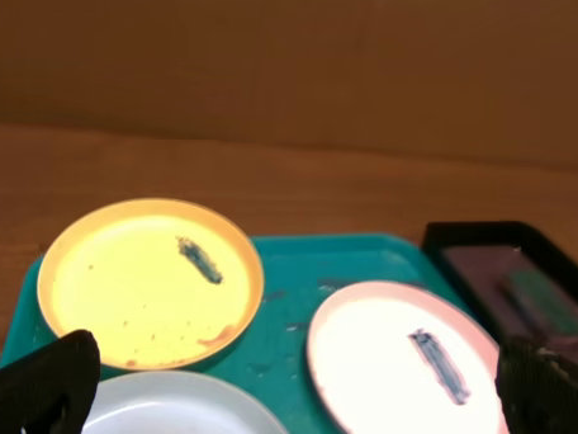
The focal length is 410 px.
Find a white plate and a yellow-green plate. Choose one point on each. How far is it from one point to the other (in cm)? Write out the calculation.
White plate: pixel (385, 395), depth ~ 33.9 cm
Yellow-green plate: pixel (123, 288), depth ~ 36.0 cm
Gap in the image plane ~ 24.1 cm
Depth gap = 36.0 - 33.9 = 2.1 cm
Distance = sqrt(gap in the image plane**2 + depth gap**2) = sqrt(24.1**2 + 2.1**2) = 24.2 cm
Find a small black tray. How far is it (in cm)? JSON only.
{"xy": [469, 232], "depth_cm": 53.1}
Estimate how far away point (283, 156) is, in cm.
65.6
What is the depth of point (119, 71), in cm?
56.3
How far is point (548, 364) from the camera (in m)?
0.08
